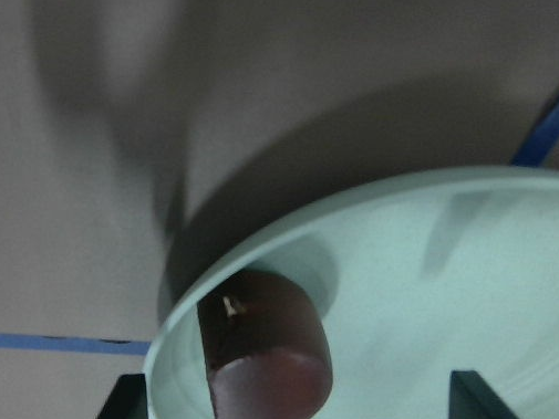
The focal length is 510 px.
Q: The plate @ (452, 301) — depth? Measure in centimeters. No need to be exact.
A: Looks like 20 centimeters.
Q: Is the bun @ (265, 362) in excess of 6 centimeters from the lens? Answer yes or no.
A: Yes.
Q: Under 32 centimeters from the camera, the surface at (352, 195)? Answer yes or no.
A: Yes.
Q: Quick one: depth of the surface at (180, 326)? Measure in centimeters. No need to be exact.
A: It's 17 centimeters away.
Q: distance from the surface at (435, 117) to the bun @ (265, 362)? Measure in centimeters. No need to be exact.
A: Looks like 8 centimeters.
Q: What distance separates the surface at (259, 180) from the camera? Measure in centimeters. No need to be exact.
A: Roughly 15 centimeters from the viewpoint.
